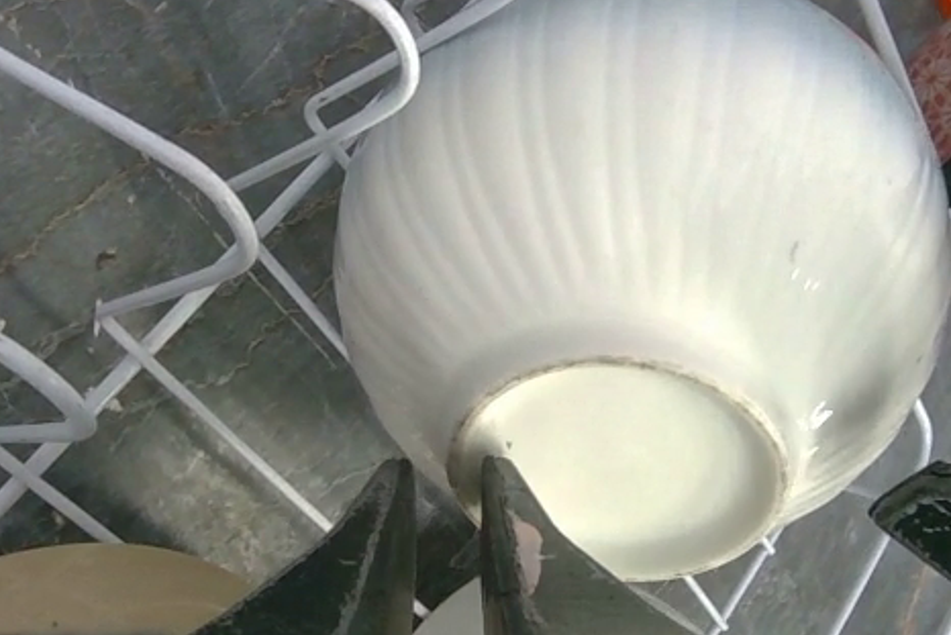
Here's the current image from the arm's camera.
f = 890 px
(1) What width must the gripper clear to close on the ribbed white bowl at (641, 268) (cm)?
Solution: 9.9
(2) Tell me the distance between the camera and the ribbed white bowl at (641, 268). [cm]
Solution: 12.5
